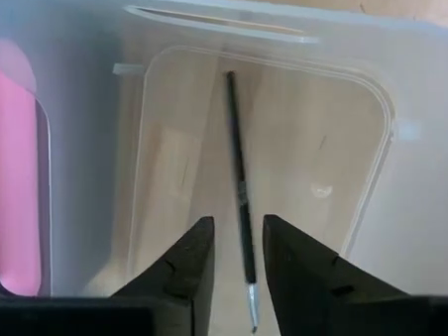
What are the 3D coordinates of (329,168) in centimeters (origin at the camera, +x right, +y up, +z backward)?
(4.7, 0.0, -14.7)

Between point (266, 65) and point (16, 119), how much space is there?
4.44 inches

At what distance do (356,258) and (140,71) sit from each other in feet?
0.463

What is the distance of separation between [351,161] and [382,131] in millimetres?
17

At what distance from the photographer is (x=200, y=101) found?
0.524 ft

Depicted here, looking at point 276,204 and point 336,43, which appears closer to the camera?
point 336,43

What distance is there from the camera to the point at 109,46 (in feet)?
0.509

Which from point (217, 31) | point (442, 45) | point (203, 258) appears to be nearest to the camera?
point (203, 258)

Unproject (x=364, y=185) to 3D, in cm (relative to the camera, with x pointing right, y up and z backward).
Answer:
(6.1, -0.8, -14.3)

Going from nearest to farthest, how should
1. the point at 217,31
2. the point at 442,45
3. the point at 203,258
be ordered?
the point at 203,258 → the point at 442,45 → the point at 217,31

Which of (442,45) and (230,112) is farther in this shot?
(230,112)

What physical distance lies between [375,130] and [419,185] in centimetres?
2.9

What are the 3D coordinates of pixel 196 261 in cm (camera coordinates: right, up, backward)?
(-0.6, -2.1, -7.1)

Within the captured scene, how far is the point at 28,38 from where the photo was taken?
10.7 centimetres

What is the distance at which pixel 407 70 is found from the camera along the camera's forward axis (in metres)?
0.127

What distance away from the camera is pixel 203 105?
0.160 meters

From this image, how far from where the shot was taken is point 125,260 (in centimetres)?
20.5

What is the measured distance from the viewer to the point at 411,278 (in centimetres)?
14.7

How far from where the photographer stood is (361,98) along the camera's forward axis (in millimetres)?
135

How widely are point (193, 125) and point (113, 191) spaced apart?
6.8 centimetres

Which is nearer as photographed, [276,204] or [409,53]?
[409,53]

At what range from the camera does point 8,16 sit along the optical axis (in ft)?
0.318

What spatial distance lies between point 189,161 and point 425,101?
108 mm
